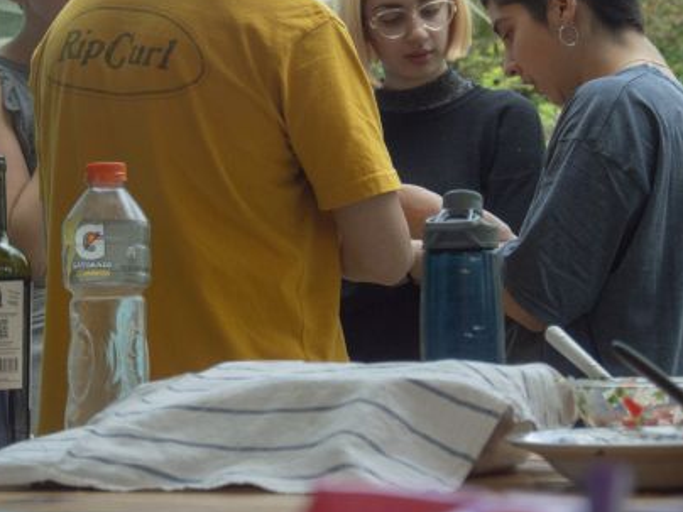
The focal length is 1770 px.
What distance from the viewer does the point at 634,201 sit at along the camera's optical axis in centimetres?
244

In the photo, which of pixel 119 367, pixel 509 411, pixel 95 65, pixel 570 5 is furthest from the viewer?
pixel 570 5

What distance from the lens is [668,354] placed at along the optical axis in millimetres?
2487

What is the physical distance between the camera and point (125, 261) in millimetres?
1910

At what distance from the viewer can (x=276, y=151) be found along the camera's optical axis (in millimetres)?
2136

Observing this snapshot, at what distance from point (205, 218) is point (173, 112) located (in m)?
0.14

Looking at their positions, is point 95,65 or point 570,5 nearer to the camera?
point 95,65

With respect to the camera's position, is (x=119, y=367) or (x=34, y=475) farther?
(x=119, y=367)

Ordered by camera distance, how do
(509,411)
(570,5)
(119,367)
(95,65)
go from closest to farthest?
1. (509,411)
2. (119,367)
3. (95,65)
4. (570,5)

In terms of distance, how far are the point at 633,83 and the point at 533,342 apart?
406 millimetres

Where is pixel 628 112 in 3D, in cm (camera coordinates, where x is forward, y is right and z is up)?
(245, 40, 20)

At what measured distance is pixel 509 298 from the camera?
95.8 inches

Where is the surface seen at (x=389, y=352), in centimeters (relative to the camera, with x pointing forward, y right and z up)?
(294, 8, -16)

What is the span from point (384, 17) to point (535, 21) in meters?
0.48

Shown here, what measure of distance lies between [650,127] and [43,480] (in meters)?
1.25

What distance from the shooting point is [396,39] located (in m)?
3.18

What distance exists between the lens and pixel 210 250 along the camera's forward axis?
2131 millimetres

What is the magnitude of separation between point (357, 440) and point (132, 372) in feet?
1.72

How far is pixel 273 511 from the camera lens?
1223mm

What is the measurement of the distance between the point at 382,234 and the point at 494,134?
3.40 feet

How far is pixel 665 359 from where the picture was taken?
8.16 ft

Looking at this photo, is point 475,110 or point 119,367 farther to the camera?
point 475,110

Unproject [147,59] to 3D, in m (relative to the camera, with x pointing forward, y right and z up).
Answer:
(2.18, -0.24, 0.24)
